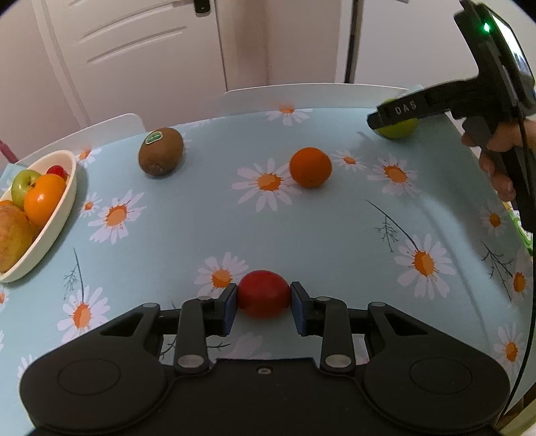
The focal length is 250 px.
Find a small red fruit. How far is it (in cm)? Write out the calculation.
Position in the image: (263, 291)
Opposite edges: (263, 270), (263, 318)
Size in the image = 318 - 270 = 48 px
Physical size ≈ 2.8 cm
Distance from the camera = focal length · physical size / size in the image = 250 · 2.8 / 48 = 14.6 cm
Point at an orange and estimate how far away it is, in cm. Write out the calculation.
Position in the image: (310, 166)
Opposite edges: (295, 152), (324, 182)
Size in the image = √((324 - 295)² + (182 - 152)²) = 42 px
Physical size ≈ 3.6 cm
Distance from the camera = focal length · physical size / size in the image = 250 · 3.6 / 42 = 21.4 cm
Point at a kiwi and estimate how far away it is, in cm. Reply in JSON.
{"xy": [160, 150], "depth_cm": 22.0}
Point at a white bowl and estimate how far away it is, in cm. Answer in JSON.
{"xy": [50, 230], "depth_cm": 17.7}
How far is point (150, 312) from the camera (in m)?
0.090
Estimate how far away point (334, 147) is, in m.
0.259
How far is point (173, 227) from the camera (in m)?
0.208
